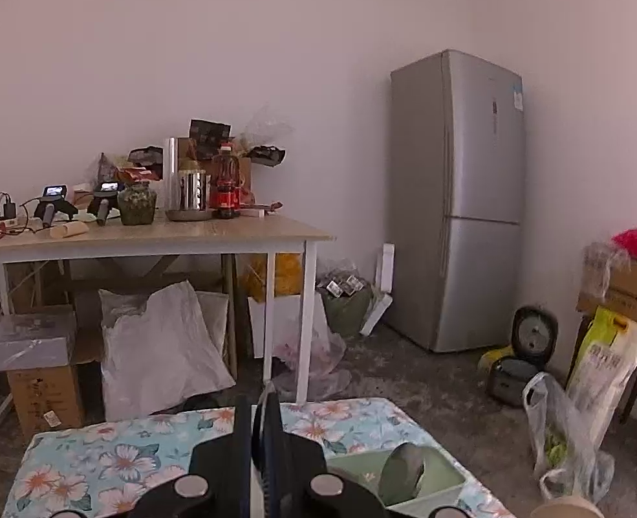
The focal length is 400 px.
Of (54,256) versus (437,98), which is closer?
(54,256)

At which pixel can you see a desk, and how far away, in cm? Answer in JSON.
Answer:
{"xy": [120, 243], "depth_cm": 85.6}

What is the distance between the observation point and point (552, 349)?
1.568 metres

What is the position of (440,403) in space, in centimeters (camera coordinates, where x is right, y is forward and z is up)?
(53.6, 156.2, -58.7)

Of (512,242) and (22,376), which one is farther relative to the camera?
(512,242)

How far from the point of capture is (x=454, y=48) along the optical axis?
2.453 meters

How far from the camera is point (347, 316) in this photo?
2.104 metres

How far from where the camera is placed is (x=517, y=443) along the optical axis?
4.140 feet

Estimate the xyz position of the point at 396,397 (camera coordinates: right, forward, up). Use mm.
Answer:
(344, 1600, -575)

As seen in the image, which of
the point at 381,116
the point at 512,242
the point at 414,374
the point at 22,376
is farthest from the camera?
the point at 381,116

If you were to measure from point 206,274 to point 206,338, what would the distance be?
40.6 cm

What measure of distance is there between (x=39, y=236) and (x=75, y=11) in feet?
5.761

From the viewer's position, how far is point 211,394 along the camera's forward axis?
1.485 m

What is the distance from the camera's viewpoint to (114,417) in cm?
119.8

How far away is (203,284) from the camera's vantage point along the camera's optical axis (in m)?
1.694

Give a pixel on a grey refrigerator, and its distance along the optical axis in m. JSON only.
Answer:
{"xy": [460, 195], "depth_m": 1.908}

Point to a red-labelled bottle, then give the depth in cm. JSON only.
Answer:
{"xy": [227, 191], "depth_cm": 134.1}

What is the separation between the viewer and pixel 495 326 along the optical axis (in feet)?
7.145

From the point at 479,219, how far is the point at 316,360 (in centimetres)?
112.2

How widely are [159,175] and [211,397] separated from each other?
1.022 metres
